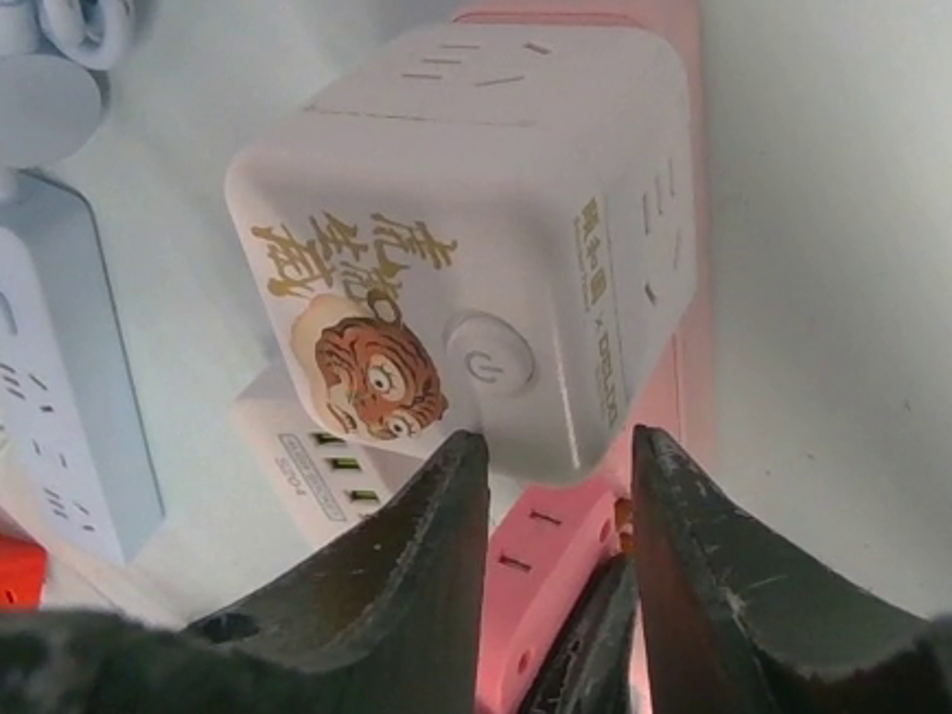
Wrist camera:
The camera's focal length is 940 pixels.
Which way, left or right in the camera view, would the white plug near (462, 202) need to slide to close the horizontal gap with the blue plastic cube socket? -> left
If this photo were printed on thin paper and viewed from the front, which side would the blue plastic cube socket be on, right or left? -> left
